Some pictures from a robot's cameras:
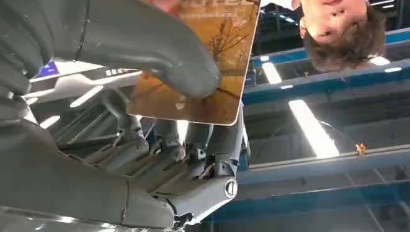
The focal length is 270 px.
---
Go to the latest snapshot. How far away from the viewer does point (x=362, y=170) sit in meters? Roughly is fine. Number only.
2.2
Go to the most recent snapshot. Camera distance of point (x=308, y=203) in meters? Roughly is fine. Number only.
2.2
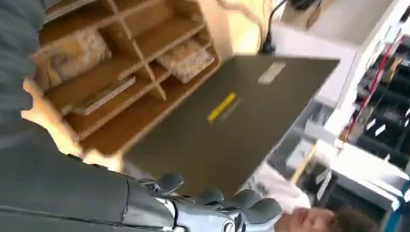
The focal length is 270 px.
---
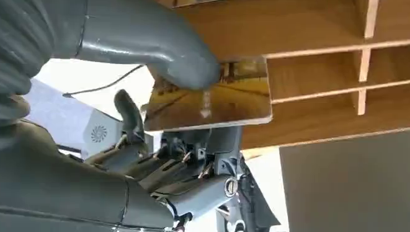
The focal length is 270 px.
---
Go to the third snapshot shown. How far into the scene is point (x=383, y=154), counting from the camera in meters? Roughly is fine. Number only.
0.3
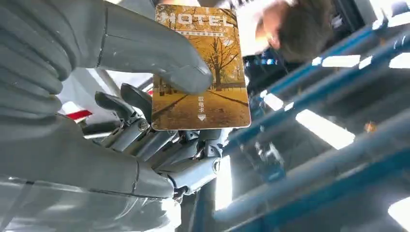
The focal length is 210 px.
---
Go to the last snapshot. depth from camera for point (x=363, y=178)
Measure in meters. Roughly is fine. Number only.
2.0
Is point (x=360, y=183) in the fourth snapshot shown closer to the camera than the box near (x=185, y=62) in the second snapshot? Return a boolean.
False
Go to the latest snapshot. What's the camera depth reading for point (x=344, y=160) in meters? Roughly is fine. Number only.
2.3
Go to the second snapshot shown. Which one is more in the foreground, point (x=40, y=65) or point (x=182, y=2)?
point (x=40, y=65)
